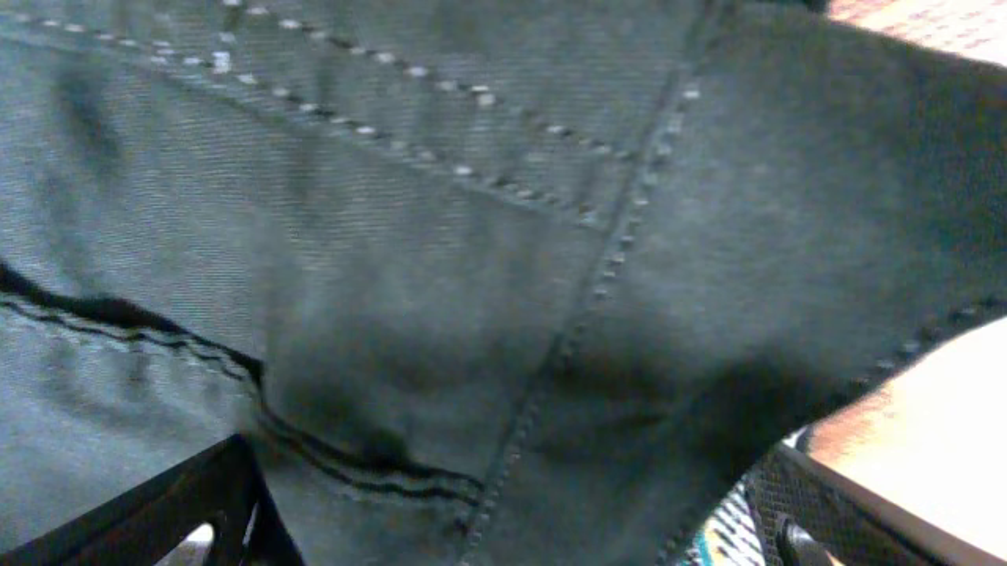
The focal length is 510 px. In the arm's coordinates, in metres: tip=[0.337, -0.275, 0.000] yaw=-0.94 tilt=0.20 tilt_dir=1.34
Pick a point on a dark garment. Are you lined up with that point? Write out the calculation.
Dark garment: at (497, 249)
Going straight down, the gripper lands at: (499, 464)
Error right in the image ~ 0.000 m
Error up in the image ~ 0.042 m
Image right, in the arm's axes = (cos(yaw), sin(yaw)) = (cos(-0.94), sin(-0.94)) = (0.590, -0.808)
Image up, in the arm's axes = (-sin(yaw), cos(yaw)) = (0.808, 0.590)
Move = error right * image right + error up * image up = 0.000 * (0.590, -0.808) + 0.042 * (0.808, 0.590) = (0.034, 0.025) m
Goal = tip + move = (0.337, -0.275) + (0.034, 0.025) = (0.371, -0.250) m
Distance to move = sqrt(0.034**2 + 0.025**2) = 0.042 m
Lined up (within 0.02 m)? 0.042 >= 0.02, so no
